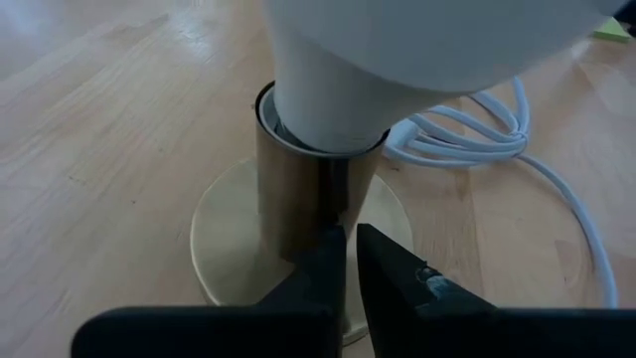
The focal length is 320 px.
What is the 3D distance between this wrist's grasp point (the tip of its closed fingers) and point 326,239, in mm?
22

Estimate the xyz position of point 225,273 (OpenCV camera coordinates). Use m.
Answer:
(-0.039, 0.037, 0.130)

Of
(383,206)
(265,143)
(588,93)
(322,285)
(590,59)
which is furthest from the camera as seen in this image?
(590,59)

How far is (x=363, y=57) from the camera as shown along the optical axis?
0.054 metres

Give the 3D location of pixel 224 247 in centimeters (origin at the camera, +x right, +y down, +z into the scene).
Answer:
(-4.1, 2.8, 13.7)

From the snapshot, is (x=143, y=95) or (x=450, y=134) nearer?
(x=450, y=134)

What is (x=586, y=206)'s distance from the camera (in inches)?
7.59

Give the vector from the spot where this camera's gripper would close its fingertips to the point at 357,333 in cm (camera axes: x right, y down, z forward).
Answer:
(0.4, 3.9, 1.3)

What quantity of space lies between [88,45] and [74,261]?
189 millimetres

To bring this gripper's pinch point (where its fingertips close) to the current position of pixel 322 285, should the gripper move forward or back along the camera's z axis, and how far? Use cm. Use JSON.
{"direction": "back", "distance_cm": 4.5}

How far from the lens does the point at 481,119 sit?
0.784 ft

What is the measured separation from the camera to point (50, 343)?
0.115 metres

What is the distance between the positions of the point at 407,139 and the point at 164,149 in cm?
14.0

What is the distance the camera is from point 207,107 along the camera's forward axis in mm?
211

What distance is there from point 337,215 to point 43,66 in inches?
9.70

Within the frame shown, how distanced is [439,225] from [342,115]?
0.123 metres

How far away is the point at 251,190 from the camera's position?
15.9cm

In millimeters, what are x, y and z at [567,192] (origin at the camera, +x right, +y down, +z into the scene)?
(151, 6, 194)

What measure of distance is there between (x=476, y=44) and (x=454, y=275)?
0.127 metres

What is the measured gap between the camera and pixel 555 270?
0.160 meters

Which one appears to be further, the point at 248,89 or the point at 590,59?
the point at 590,59

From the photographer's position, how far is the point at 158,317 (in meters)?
0.035

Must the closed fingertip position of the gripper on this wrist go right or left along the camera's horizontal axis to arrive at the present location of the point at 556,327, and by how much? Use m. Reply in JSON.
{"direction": "right", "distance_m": 0.016}

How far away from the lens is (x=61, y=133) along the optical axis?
0.181 metres

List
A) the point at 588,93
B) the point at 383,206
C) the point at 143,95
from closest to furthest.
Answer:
the point at 383,206 → the point at 143,95 → the point at 588,93

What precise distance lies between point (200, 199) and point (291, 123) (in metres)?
0.102

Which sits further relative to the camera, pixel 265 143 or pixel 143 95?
pixel 143 95
